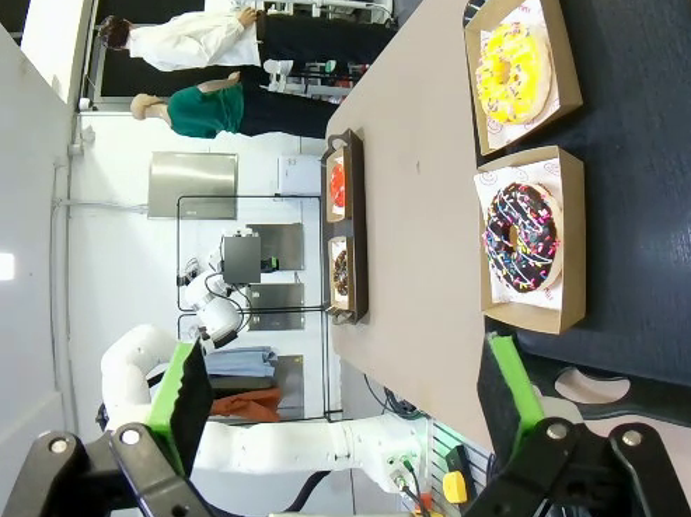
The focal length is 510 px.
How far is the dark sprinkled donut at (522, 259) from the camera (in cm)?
43.4
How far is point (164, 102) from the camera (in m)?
2.946
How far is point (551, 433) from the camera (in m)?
0.088
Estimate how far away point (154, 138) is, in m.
4.343
